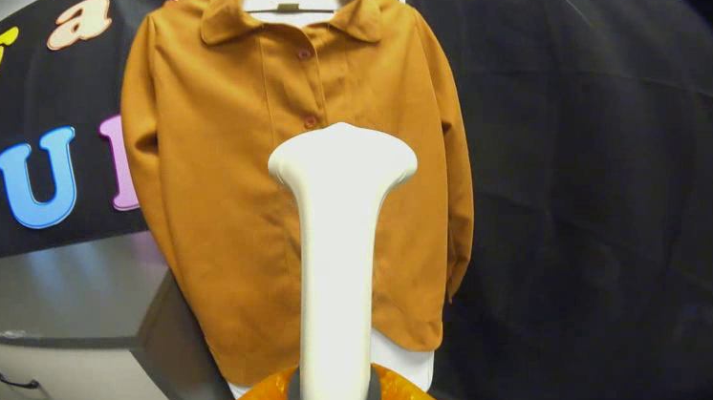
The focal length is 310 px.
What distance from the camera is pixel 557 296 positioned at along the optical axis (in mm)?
602

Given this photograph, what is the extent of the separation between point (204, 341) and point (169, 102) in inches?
14.28

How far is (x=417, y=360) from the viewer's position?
44.7cm

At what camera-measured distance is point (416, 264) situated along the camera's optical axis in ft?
1.375

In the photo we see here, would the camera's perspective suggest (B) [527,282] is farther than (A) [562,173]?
Yes

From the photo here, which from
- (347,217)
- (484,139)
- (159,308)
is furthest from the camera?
(484,139)

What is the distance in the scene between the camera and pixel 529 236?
2.242 feet

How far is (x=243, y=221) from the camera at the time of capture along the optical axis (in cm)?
34.1

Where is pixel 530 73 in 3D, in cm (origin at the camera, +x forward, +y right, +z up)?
(61.1, 42.0, 36.3)

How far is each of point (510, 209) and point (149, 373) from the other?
2.646 ft

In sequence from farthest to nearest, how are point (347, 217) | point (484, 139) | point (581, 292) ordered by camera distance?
1. point (484, 139)
2. point (581, 292)
3. point (347, 217)

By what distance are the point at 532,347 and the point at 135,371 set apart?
867mm

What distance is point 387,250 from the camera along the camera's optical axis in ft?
1.334

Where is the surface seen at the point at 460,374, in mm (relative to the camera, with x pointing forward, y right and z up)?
(881, 376, -679)

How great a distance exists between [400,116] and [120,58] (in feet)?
2.768

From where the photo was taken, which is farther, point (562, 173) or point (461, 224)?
point (562, 173)

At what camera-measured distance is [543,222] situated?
2.110 ft

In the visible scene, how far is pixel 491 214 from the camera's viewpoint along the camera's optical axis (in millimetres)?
791

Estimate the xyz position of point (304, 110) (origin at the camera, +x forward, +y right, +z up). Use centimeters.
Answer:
(35.0, -5.9, 12.2)

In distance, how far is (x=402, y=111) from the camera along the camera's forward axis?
396 millimetres

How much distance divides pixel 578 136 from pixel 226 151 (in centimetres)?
66.2

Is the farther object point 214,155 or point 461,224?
point 461,224

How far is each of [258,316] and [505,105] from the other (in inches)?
30.12
